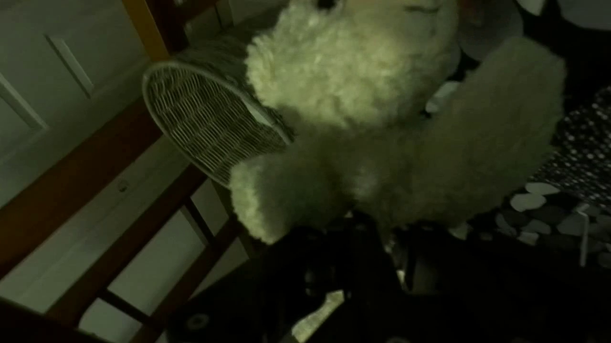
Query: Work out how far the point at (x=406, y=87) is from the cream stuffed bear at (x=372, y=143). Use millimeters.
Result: That's roughly 23 mm.
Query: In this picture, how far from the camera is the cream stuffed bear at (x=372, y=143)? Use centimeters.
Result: It's 12.8 cm away.
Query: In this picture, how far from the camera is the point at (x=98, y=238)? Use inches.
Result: 37.1 in from the camera.
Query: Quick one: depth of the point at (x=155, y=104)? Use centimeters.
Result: About 55.2 cm from the camera.
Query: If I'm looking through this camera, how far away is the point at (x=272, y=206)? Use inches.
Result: It's roughly 4.9 in from the lens.
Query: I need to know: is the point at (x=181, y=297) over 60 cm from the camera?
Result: yes
